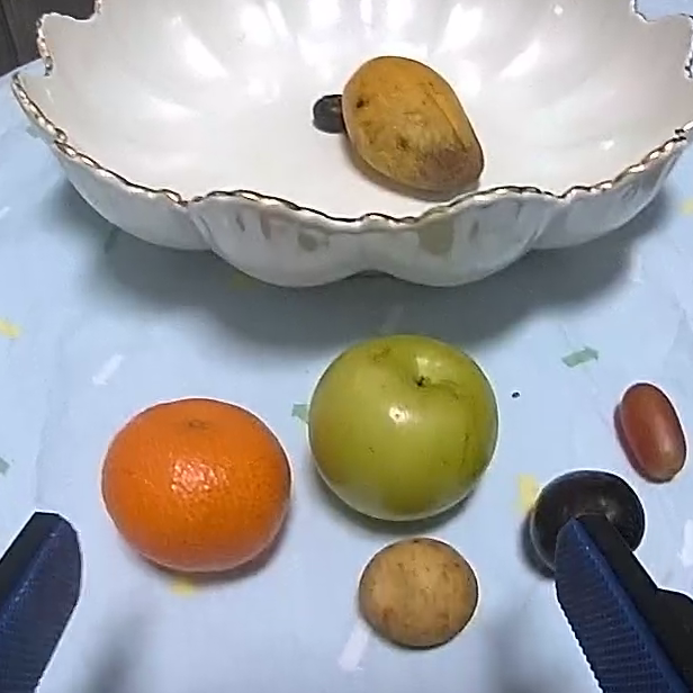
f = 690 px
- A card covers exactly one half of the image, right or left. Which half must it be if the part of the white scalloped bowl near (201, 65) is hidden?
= left
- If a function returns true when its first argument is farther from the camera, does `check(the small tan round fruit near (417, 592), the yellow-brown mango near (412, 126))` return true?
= no
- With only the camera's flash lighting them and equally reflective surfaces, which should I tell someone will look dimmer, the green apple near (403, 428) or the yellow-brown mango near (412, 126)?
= the yellow-brown mango
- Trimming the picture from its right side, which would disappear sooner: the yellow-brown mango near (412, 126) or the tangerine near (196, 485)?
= the yellow-brown mango
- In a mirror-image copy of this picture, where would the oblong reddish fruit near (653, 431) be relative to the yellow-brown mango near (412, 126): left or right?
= left
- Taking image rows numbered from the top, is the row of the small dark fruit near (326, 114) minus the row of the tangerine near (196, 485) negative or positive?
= negative
